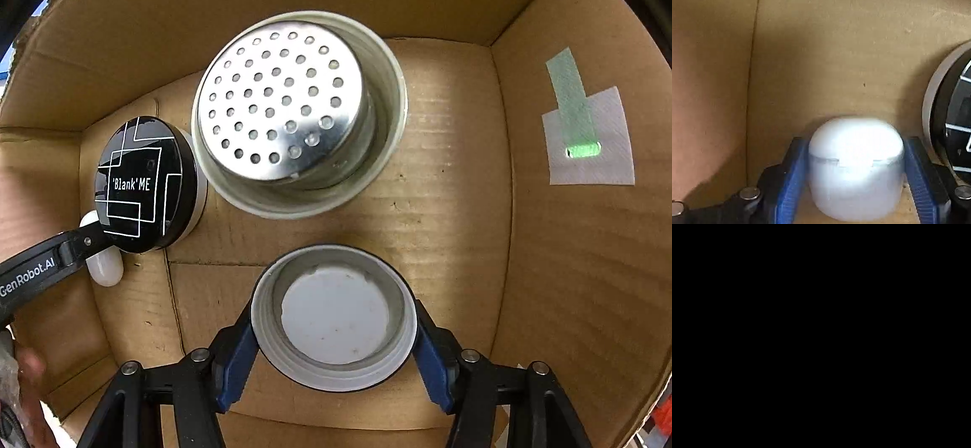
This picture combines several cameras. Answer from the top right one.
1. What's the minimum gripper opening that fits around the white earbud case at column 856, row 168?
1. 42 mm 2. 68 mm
1
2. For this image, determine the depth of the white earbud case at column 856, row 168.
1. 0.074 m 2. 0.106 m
2
